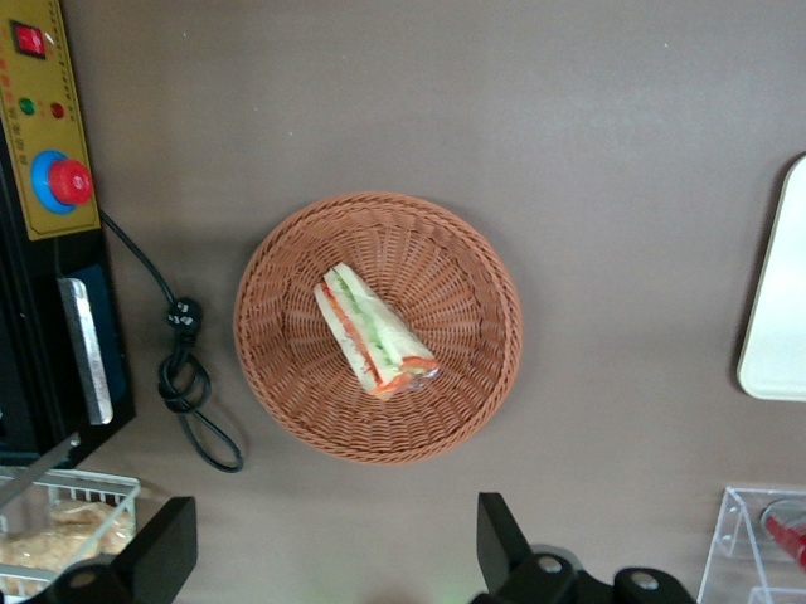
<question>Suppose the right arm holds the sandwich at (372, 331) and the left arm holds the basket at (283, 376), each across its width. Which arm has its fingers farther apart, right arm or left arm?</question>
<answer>left arm</answer>
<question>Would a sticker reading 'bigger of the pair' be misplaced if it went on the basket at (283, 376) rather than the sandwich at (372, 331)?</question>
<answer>no</answer>
